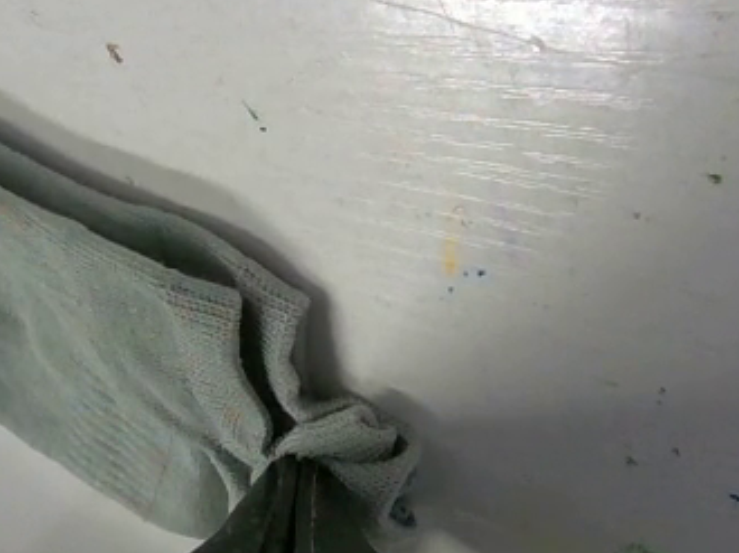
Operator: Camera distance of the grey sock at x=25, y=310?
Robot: I'd say 180 mm.
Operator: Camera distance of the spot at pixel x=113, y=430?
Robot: I'd say 178 mm.
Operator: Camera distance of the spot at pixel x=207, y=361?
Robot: I'd say 138 mm.
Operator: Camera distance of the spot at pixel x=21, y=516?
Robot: I'd say 315 mm.
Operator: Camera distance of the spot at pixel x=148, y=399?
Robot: I'd say 161 mm.
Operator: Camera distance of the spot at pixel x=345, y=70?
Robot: I'd say 104 mm.
